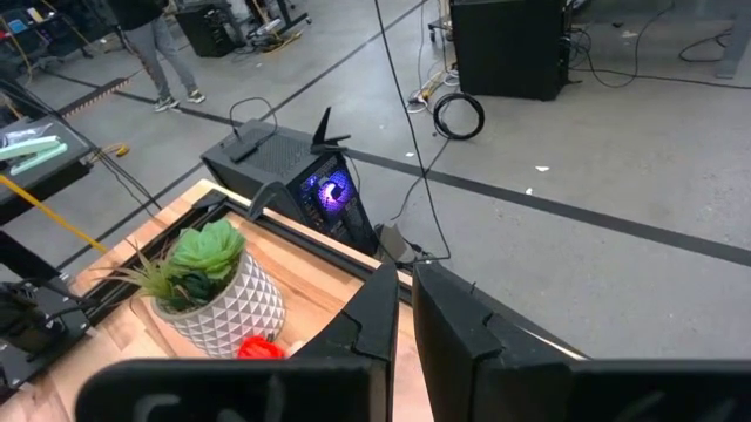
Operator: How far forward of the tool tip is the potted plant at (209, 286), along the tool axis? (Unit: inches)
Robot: The potted plant at (209, 286): 11.6 in.
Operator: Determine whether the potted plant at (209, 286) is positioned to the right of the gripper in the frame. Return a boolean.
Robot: false
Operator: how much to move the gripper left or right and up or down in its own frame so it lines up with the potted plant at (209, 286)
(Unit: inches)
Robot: Move the gripper 8.0 in left and 7.2 in down.
